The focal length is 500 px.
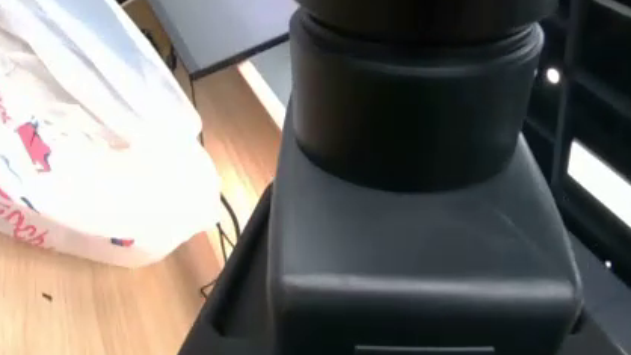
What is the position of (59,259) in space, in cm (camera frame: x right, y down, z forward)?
(-14.5, 4.7, 28.7)

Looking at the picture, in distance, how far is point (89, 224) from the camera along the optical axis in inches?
9.68

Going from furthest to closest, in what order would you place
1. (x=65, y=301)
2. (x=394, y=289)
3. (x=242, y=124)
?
1. (x=242, y=124)
2. (x=65, y=301)
3. (x=394, y=289)

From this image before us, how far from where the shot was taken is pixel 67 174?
0.35 m

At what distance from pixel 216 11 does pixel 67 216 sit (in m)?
0.55

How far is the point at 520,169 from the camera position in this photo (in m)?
0.07

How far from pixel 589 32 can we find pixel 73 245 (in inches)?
148.74

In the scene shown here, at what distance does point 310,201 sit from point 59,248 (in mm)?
259

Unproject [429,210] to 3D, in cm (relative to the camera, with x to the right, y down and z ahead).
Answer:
(1.6, 0.5, 6.7)

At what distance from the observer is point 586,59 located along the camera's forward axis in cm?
340.1

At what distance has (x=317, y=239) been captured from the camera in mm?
63

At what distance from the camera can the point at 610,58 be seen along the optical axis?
126.20 inches

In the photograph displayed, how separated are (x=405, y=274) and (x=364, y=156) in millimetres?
18

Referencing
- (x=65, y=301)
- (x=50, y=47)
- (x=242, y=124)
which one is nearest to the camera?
(x=65, y=301)

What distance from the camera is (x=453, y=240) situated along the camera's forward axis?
0.207 feet

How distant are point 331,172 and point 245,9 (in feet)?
2.30

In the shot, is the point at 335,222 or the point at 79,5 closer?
the point at 335,222

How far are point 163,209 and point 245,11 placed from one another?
499mm

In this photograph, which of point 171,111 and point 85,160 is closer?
point 85,160

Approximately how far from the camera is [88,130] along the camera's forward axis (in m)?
0.43

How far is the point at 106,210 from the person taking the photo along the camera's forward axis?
251 millimetres

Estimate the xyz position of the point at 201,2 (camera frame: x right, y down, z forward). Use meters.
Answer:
(-0.160, -0.248, 0.727)

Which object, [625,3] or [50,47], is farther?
[625,3]
